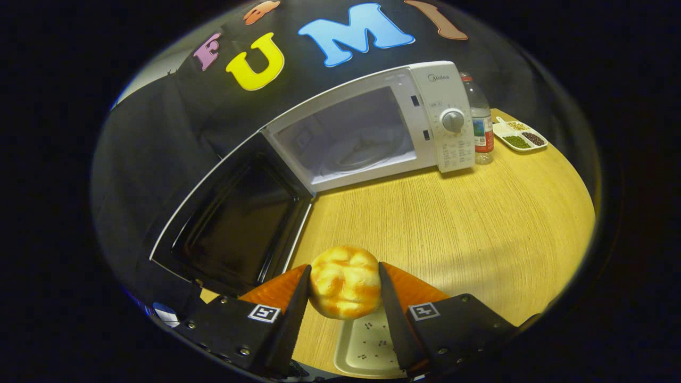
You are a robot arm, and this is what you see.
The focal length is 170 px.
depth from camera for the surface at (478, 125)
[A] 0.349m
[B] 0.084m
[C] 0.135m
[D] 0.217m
D
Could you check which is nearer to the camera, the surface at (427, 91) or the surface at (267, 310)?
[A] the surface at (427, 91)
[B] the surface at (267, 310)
B
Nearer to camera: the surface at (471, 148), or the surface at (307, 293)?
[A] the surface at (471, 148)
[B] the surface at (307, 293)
B
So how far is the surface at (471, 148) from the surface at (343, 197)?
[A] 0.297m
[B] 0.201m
A
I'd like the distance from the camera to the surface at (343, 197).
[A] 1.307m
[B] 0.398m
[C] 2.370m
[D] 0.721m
B
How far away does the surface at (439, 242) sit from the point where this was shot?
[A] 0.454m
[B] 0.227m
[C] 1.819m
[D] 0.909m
B
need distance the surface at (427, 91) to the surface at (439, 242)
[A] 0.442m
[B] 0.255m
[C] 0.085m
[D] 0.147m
B
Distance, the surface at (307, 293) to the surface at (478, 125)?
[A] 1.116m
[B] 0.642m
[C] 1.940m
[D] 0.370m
D
